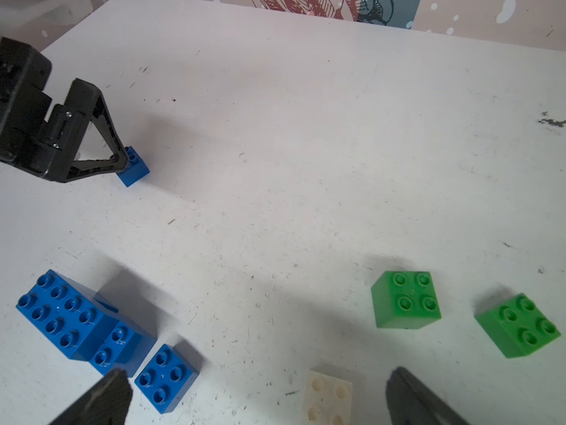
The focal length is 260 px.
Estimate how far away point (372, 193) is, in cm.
27.4
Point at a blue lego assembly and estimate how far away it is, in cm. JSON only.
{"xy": [68, 312], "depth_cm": 18.4}
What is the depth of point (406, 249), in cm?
24.2
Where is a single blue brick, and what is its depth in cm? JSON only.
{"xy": [165, 377], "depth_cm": 19.3}
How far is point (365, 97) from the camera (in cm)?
34.3
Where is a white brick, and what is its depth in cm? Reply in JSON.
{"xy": [327, 400], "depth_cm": 17.6}
